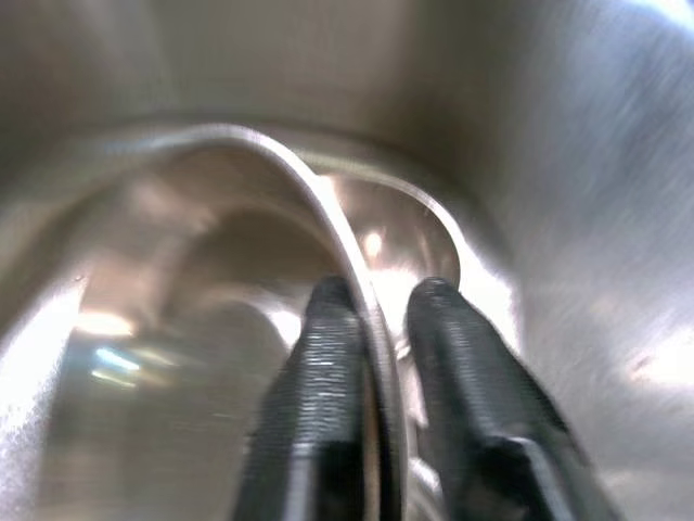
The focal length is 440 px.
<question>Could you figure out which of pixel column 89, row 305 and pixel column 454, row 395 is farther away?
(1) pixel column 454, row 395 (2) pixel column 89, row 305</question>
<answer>2</answer>
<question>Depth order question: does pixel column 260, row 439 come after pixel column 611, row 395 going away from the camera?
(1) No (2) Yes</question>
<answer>1</answer>
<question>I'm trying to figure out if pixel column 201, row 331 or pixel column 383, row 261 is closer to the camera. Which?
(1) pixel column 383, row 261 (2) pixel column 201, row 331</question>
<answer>2</answer>
